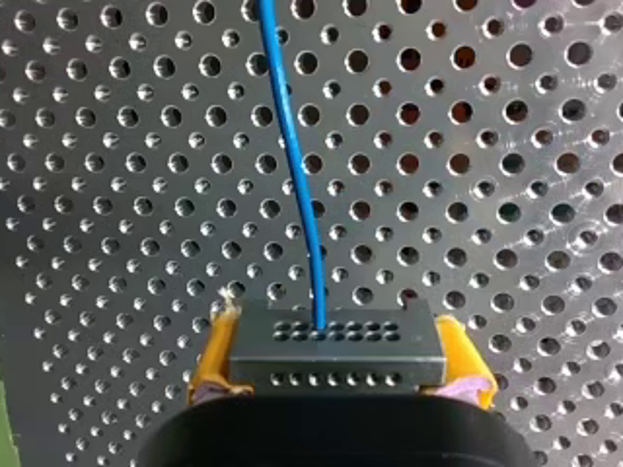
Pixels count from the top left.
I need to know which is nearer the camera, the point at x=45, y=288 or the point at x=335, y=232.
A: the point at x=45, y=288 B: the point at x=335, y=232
B
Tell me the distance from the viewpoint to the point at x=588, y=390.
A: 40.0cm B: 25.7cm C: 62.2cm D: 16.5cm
B
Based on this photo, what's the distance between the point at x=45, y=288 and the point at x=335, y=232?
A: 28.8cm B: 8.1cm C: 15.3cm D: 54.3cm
C
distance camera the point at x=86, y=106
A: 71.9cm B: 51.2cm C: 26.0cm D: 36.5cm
C
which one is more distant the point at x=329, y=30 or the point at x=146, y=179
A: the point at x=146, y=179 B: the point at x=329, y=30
A
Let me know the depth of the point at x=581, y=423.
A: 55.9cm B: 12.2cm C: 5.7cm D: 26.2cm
D
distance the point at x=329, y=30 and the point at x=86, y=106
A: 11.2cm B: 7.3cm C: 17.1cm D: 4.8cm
A
